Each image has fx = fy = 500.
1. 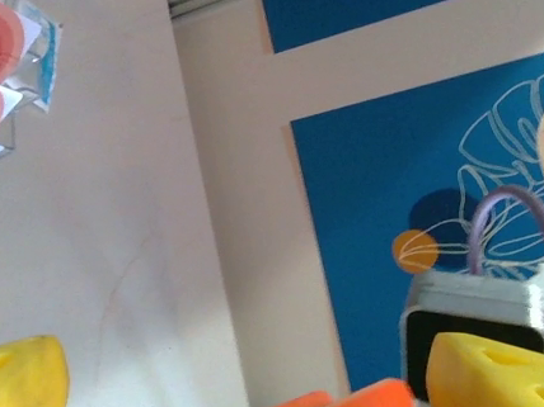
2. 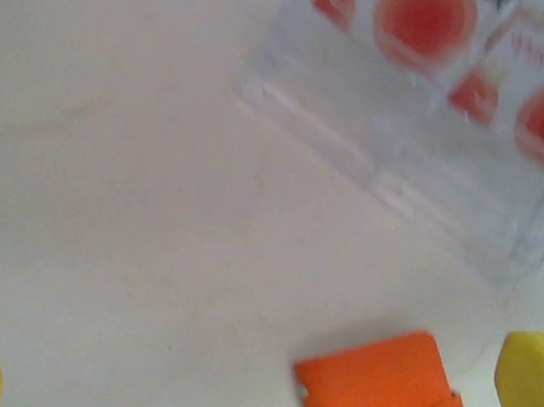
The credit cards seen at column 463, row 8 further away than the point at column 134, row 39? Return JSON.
{"value": false}

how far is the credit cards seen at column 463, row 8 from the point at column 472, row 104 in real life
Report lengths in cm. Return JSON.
{"value_cm": 5.3}

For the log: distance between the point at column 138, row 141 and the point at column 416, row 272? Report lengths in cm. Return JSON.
{"value_cm": 17.9}

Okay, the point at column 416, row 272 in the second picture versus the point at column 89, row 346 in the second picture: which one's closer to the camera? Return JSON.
{"value": "point at column 89, row 346 in the second picture"}

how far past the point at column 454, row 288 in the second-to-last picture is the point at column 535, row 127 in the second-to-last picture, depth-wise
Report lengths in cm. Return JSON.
{"value_cm": 52.2}

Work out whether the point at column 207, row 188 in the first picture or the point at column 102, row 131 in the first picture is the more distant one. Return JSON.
{"value": "point at column 207, row 188 in the first picture"}

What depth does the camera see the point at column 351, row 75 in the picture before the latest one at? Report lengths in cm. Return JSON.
{"value_cm": 74.9}

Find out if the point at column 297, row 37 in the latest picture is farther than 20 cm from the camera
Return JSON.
{"value": true}

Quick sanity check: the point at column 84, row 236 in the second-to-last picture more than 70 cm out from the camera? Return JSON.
{"value": false}

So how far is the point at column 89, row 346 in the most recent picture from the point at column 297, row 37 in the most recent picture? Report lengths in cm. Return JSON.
{"value_cm": 21.6}

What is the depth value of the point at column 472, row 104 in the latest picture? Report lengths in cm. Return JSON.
{"value_cm": 28.3}

